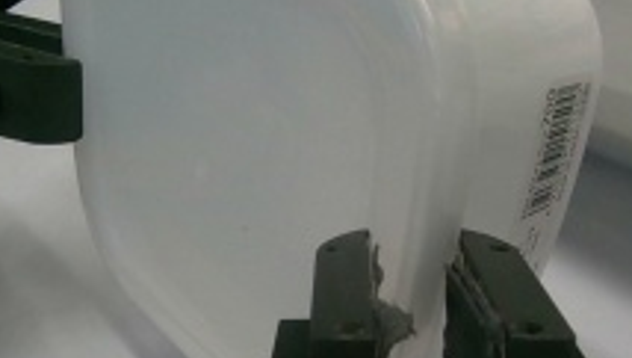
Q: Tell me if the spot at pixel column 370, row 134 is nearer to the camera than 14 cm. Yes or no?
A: yes
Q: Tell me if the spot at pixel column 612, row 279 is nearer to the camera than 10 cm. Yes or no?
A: no
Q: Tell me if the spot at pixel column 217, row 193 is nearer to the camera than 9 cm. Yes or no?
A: no
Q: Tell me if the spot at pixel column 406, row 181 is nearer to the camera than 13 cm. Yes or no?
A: yes
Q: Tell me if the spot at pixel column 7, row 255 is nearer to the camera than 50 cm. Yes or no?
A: yes
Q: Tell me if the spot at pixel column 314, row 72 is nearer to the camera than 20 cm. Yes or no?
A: yes
